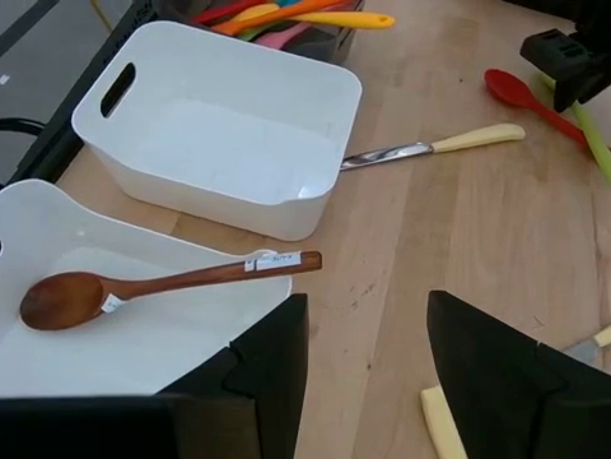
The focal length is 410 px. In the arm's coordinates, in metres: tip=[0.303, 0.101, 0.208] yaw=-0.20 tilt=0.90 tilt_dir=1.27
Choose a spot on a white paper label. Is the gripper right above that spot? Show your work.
White paper label: at (279, 260)
Spot straight below the gripper: (305, 416)
Gap right in the image ≈ -0.024 m
Gap up in the image ≈ 0.074 m
Image right, in the arm's axes = (cos(yaw), sin(yaw)) = (cos(-0.20), sin(-0.20)) = (0.980, -0.199)
Image up, in the arm's axes = (-sin(yaw), cos(yaw)) = (0.199, 0.980)
Move = gap right * image right + gap up * image up = -0.024 * (0.980, -0.199) + 0.074 * (0.199, 0.980) = (-0.009, 0.077) m
Target = tip + move = (0.303, 0.101) + (-0.009, 0.077) = (0.294, 0.178) m
Distance to move = sqrt((-0.009)^2 + 0.077^2) = 0.078 m
Lined up (within 0.02 m)? 0.078 >= 0.02, so no
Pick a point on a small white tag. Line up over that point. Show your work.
Small white tag: at (112, 304)
Spot straight below the gripper: (305, 416)
Gap right in the image ≈ -0.134 m
Gap up in the image ≈ 0.063 m
Image right, in the arm's axes = (cos(yaw), sin(yaw)) = (cos(-0.20), sin(-0.20)) = (0.980, -0.199)
Image up, in the arm's axes = (-sin(yaw), cos(yaw)) = (0.199, 0.980)
Move = gap right * image right + gap up * image up = -0.134 * (0.980, -0.199) + 0.063 * (0.199, 0.980) = (-0.119, 0.088) m
Target = tip + move = (0.303, 0.101) + (-0.119, 0.088) = (0.184, 0.189) m
Distance to move = sqrt((-0.119)^2 + 0.088^2) = 0.148 m
Lined up already (within 0.02 m)? 0.148 >= 0.02, so no
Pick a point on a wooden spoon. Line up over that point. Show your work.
Wooden spoon: at (66, 300)
Spot straight below the gripper: (305, 416)
Gap right in the image ≈ -0.170 m
Gap up in the image ≈ 0.068 m
Image right, in the arm's axes = (cos(yaw), sin(yaw)) = (cos(-0.20), sin(-0.20)) = (0.980, -0.199)
Image up, in the arm's axes = (-sin(yaw), cos(yaw)) = (0.199, 0.980)
Move = gap right * image right + gap up * image up = -0.170 * (0.980, -0.199) + 0.068 * (0.199, 0.980) = (-0.153, 0.100) m
Target = tip + move = (0.303, 0.101) + (-0.153, 0.100) = (0.150, 0.201) m
Distance to move = sqrt((-0.153)^2 + 0.100^2) = 0.183 m
Lined up already (within 0.02 m)? 0.183 >= 0.02, so no
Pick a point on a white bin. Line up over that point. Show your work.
White bin: at (219, 138)
Spot straight below the gripper: (305, 416)
Gap right in the image ≈ -0.089 m
Gap up in the image ≈ 0.241 m
Image right, in the arm's axes = (cos(yaw), sin(yaw)) = (cos(-0.20), sin(-0.20)) = (0.980, -0.199)
Image up, in the arm's axes = (-sin(yaw), cos(yaw)) = (0.199, 0.980)
Move = gap right * image right + gap up * image up = -0.089 * (0.980, -0.199) + 0.241 * (0.199, 0.980) = (-0.039, 0.254) m
Target = tip + move = (0.303, 0.101) + (-0.039, 0.254) = (0.264, 0.355) m
Distance to move = sqrt((-0.039)^2 + 0.254^2) = 0.257 m
Lined up already (within 0.02 m)? 0.257 >= 0.02, so no
